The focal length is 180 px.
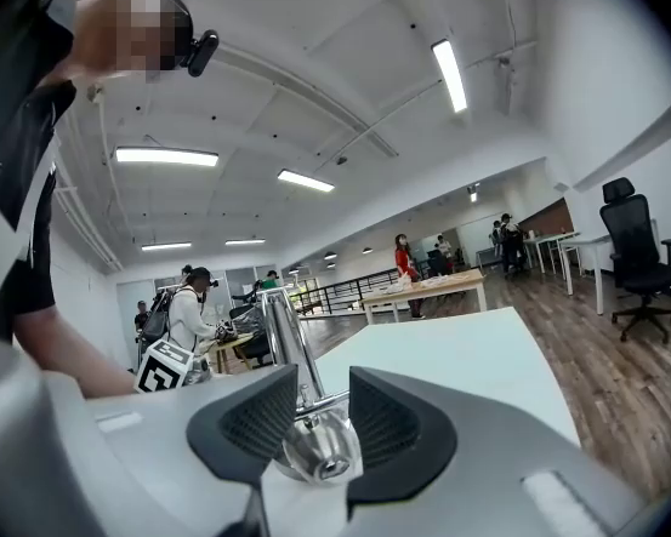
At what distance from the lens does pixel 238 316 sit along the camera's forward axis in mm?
2367

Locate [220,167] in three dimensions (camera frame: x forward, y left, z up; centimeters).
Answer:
(289.4, 217.3, 195.6)

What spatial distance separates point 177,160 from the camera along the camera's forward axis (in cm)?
153.6

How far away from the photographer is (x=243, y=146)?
2.58 meters

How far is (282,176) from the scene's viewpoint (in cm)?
259.2

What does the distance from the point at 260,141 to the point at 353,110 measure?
1.59m

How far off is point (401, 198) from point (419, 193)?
0.41m

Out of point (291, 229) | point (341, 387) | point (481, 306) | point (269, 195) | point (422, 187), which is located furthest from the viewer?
point (291, 229)

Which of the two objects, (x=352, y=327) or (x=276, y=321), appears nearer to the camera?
(x=276, y=321)

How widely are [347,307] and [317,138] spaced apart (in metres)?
4.32

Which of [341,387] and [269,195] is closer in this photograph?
[341,387]

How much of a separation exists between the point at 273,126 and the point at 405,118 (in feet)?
7.30

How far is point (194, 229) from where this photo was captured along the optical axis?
15.195 feet

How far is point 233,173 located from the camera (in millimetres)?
3210

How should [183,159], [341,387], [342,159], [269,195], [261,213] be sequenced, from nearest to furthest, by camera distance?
1. [341,387]
2. [183,159]
3. [342,159]
4. [269,195]
5. [261,213]

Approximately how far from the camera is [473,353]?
0.35 meters

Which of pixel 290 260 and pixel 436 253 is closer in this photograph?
pixel 436 253

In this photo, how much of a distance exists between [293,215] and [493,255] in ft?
21.81

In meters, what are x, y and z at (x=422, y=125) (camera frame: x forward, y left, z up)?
(2.773, -1.644, 2.685)

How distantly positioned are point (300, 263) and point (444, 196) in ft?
14.74

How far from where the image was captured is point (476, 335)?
16.64 inches

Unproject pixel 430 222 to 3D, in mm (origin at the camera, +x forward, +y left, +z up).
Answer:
(5611, -3113, 1534)

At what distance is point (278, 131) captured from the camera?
2.56 m
